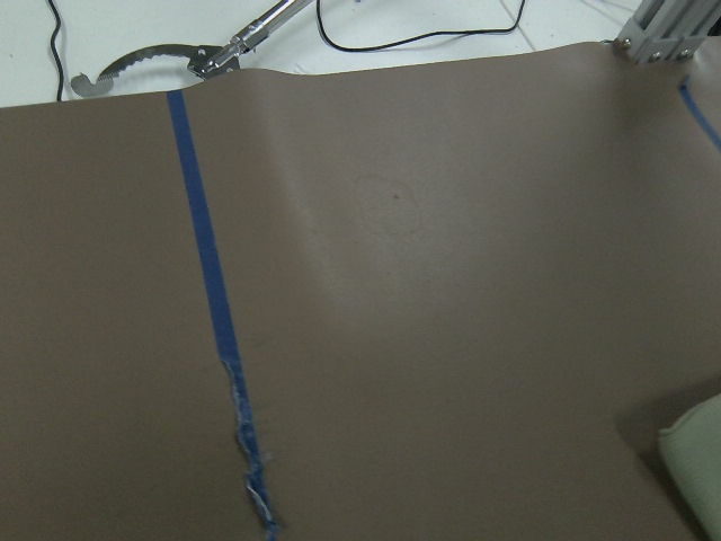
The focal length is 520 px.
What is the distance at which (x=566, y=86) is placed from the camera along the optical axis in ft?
1.373

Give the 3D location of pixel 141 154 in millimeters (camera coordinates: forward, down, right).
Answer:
(324, -73, -136)

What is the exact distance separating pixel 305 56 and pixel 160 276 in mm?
354

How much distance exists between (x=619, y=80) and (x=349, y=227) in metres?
0.277

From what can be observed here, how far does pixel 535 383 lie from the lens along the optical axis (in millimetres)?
286

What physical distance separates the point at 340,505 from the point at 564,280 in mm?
189

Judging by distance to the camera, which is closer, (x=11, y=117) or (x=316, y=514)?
(x=316, y=514)

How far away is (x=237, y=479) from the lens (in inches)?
9.57

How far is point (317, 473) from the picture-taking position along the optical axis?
0.249 meters

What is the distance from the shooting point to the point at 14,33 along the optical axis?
19.80 inches

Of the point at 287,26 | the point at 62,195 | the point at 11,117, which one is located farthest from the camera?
the point at 287,26

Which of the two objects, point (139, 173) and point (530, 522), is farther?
point (139, 173)

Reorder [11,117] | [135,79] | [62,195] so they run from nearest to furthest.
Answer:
1. [62,195]
2. [11,117]
3. [135,79]

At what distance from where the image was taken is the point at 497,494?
25.6cm

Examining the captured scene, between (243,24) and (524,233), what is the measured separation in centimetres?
40.1

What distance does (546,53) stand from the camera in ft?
1.427

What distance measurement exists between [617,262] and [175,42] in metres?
0.463

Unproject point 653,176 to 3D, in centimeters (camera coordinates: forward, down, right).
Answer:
(38.1, -7.1, 21.3)

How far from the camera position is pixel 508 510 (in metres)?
0.252

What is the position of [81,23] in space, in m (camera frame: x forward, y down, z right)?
(0.524, -0.252, -0.281)

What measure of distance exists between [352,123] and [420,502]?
0.803 ft

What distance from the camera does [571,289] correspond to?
0.321m
